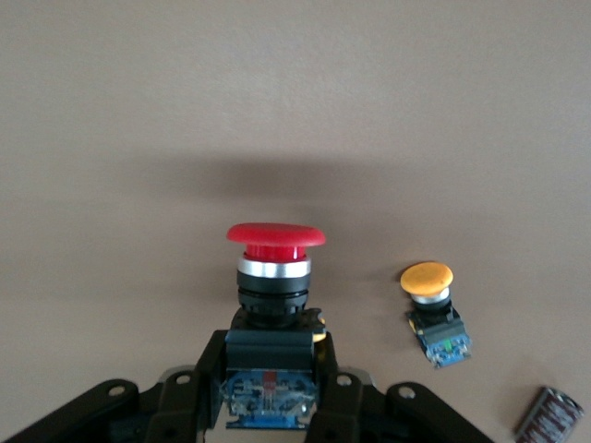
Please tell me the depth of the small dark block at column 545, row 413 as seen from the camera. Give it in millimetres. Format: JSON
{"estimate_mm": 317}
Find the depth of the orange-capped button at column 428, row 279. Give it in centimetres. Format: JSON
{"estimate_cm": 27.1}
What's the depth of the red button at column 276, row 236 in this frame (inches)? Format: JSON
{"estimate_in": 5.5}
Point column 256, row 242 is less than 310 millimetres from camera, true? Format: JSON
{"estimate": true}
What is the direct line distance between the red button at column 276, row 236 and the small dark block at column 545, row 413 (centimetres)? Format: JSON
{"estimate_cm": 33.4}
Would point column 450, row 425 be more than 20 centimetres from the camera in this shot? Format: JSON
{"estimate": false}
